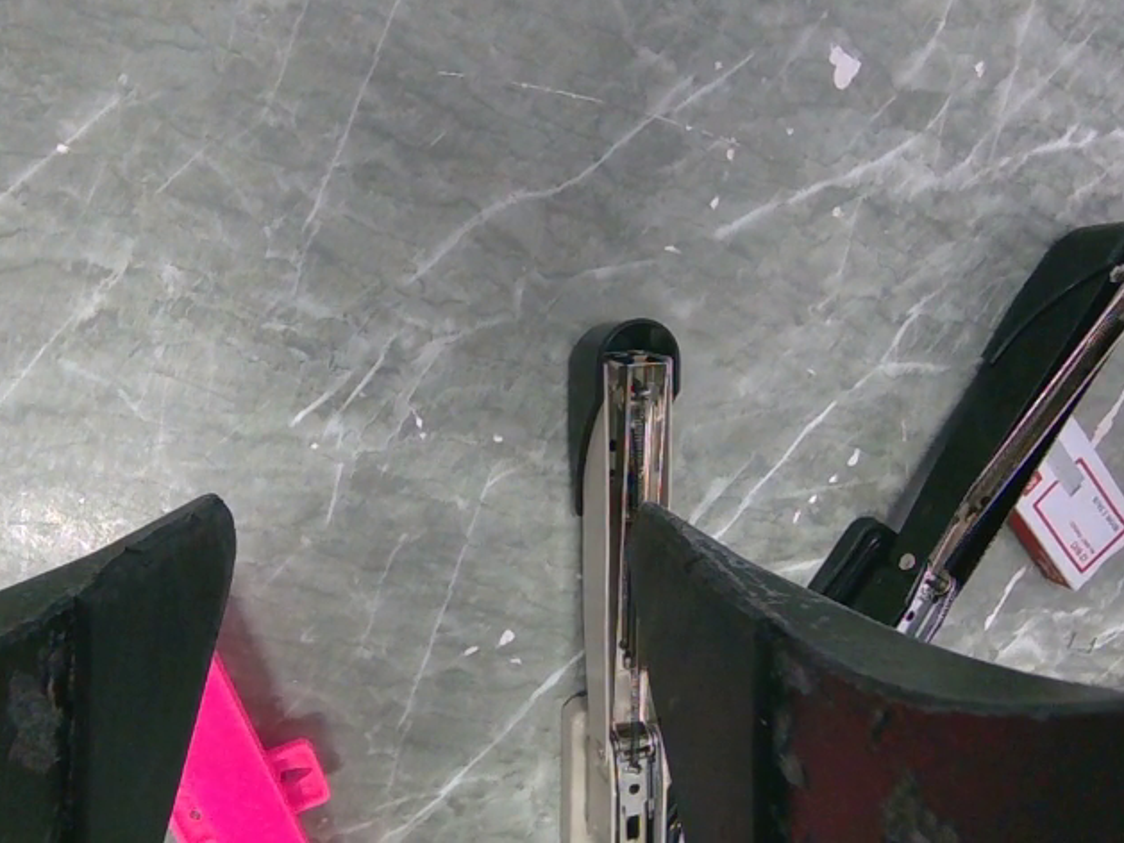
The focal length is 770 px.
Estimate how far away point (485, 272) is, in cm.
24.0
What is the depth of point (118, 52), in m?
0.21
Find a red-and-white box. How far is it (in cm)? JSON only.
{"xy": [1076, 522], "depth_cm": 30.0}
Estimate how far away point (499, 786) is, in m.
0.28
